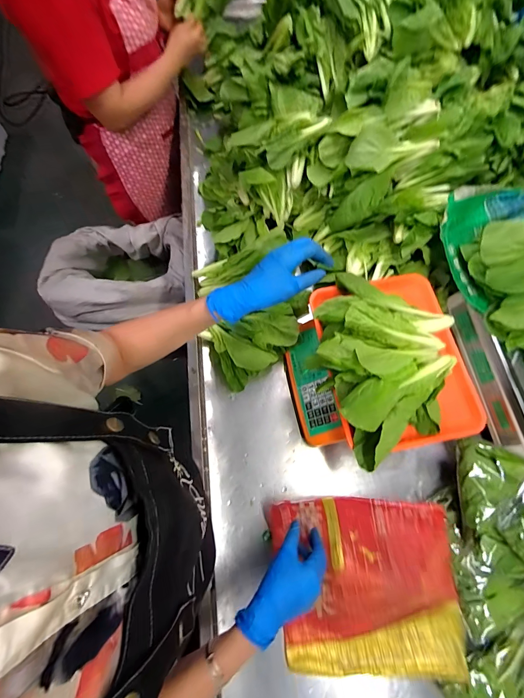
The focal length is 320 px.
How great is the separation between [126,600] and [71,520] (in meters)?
0.080

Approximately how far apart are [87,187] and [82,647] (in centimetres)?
236.6

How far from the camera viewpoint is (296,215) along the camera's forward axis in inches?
28.60

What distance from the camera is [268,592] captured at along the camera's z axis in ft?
1.374

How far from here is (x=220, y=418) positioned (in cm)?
66.3

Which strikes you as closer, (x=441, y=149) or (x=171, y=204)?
(x=441, y=149)

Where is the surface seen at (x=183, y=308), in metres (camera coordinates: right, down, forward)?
(-0.106, -0.055, 0.441)

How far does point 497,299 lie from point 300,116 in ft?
1.691

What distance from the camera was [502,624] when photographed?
485mm

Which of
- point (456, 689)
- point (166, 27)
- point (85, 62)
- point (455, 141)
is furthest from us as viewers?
point (166, 27)

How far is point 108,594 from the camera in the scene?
23.1cm

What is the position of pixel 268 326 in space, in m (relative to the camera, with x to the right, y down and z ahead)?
(0.013, -0.042, 0.624)

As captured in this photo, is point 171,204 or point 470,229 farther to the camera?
point 171,204

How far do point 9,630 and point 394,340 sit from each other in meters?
0.494

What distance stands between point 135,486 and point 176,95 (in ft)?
3.585

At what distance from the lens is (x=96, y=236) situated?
1105 mm

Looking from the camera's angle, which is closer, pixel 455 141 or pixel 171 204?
pixel 455 141

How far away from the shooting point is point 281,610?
0.420 meters

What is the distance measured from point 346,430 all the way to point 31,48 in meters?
1.073

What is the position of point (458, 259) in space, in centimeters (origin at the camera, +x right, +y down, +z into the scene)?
(38.1, -17.3, 62.1)

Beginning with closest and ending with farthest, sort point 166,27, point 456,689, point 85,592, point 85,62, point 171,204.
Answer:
point 85,592 → point 456,689 → point 85,62 → point 166,27 → point 171,204

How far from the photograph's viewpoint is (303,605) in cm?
43.8

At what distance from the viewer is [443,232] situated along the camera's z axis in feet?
1.940
